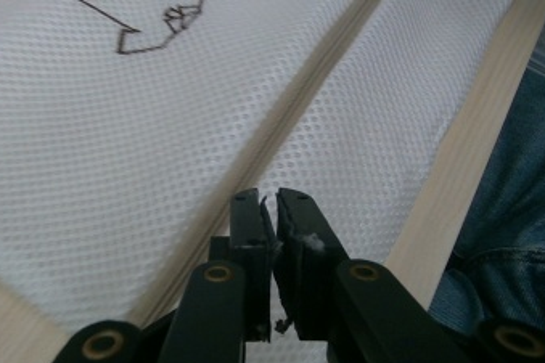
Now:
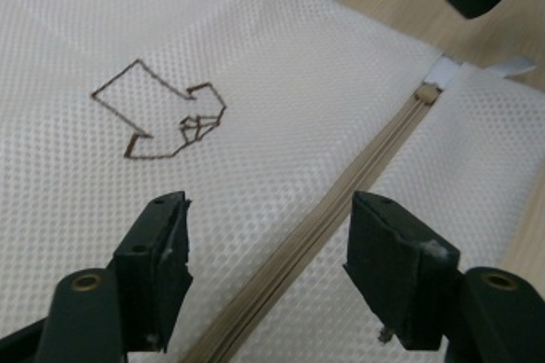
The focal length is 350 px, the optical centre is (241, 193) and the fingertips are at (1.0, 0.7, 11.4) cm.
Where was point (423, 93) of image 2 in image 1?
out of view
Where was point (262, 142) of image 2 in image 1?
[245, 22]
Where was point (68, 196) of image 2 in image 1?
[74, 94]
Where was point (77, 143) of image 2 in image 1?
[70, 44]
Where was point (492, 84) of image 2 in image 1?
out of view
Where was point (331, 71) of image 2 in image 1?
out of view
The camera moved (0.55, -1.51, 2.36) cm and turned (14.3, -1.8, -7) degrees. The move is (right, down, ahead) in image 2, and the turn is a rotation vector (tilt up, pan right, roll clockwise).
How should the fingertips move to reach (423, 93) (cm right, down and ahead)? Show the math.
Match in image 1: out of view, so can't triangulate
Depth ≈ 20.5 cm
Right of the camera = (x - centre x) · depth / focal length = (423 - 241) · 20.5 / 350 = 10.7 cm
Down from the camera = (y - centre y) · depth / focal length = (93 - 193) · 20.5 / 350 = -5.9 cm
From the fingertips = (right, down, depth) - fingertips = (10.7, -5.9, 20.5) - (1.0, 0.7, 11.4) = (9.7, -6.6, 9.1) cm
Between the fingers? no
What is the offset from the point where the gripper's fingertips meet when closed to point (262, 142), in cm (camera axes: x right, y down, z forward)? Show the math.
Match in image 1: (245, 22)
Lens distortion: small
With the camera's turn undone = (245, 22) rotated by (-14.3, 1.8, 7) degrees = (269, 122)
Disparity in y = 122 - 142 = -20 px
Pixels from centre = 122 - 193 = -71 px
Depth = (focal length · move down - pixels from centre · move ahead) / disparity = (350 · (-1.51) - (-71) · 2.36) / (-20) = (-528.5 - (-167.56)) / (-20) = -360.94 / (-20) = 18.0 cm
Right of the camera = (x - centre x) · depth / focal length = (262 - 241) · 18.0 / 350 = 1.1 cm
Down from the camera = (y - centre y) · depth / focal length = (142 - 193) · 18.0 / 350 = -2.6 cm
From the fingertips = (right, down, depth) - fingertips = (1.1, -2.6, 18.0) - (1.0, 0.7, 11.4) = (0.1, -3.3, 6.6) cm
Between the fingers? no
